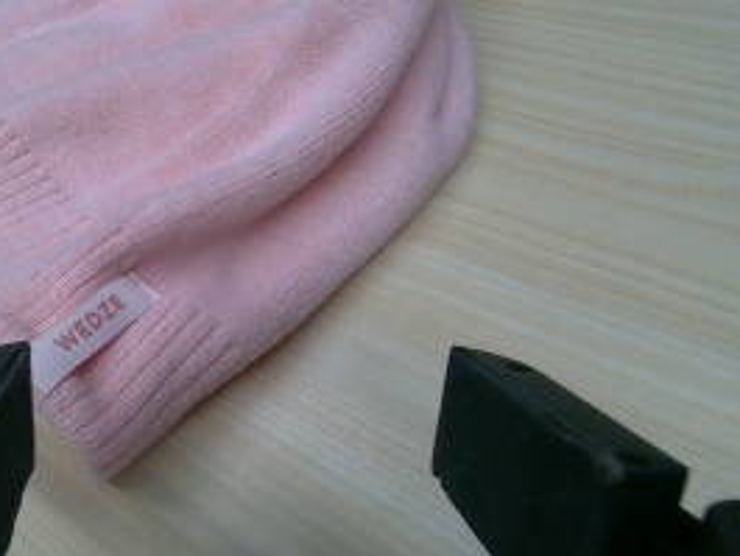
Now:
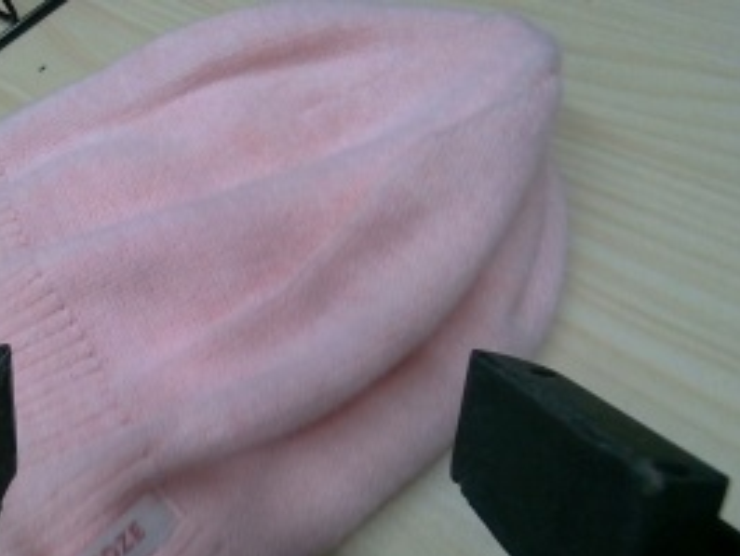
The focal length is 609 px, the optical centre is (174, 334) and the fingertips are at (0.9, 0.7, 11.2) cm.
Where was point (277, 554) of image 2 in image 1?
[250, 319]
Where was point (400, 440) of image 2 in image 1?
[350, 220]
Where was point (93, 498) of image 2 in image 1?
[73, 271]
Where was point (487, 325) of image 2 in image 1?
[415, 125]
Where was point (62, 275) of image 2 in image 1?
[24, 120]
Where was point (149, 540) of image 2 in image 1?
[130, 310]
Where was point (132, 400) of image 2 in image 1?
[100, 213]
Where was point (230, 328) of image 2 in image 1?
[185, 147]
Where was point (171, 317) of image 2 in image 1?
[130, 152]
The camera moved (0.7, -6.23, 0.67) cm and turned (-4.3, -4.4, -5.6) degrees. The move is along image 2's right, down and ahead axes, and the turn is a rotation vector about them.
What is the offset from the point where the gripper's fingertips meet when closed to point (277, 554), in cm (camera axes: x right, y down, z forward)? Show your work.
In image 1: (250, 319)
Lens distortion: small
Without the rotation = (250, 319) rotated by (4.3, 4.4, 5.6) degrees = (302, 283)
Shift in y = 283 - 554 = -271 px
Pixels from centre = 283 - 334 = -51 px
Depth = (focal length × move down - pixels from centre × move ahead) / shift = (609 × (-6.23) - (-51) × 0.67) / (-271) = (-3794.07 - (-34.17)) / (-271) = -3759.9 / (-271) = 13.9 cm
Right of the camera = (x - centre x) × depth / focal length = (277 - 174) × 13.9 / 609 = 2.4 cm
Down from the camera = (y - centre y) × depth / focal length = (554 - 334) × 13.9 / 609 = 5.0 cm
From the fingertips = (right, down, depth) - fingertips = (2.4, 5.0, 13.9) - (0.9, 0.7, 11.2) = (1.5, 4.3, 2.7) cm
Between the fingers? no
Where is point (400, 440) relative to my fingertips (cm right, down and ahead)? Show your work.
In image 1: (350, 220)
Lens distortion: small
Without the rotation = (350, 220) rotated by (4.3, 4.4, 5.6) degrees = (418, 189)
Shift in y = 189 - 440 = -251 px
Pixels from centre = 189 - 334 = -145 px
Depth = (focal length × move down - pixels from centre × move ahead) / shift = (609 × (-6.23) - (-145) × 0.67) / (-251) = (-3794.07 - (-97.15)) / (-251) = -3696.92 / (-251) = 14.7 cm
Right of the camera = (x - centre x) × depth / focal length = (400 - 174) × 14.7 / 609 = 5.5 cm
Down from the camera = (y - centre y) × depth / focal length = (440 - 334) × 14.7 / 609 = 2.6 cm
From the fingertips = (right, down, depth) - fingertips = (5.5, 2.6, 14.7) - (0.9, 0.7, 11.2) = (4.6, 1.9, 3.5) cm
Between the fingers? no
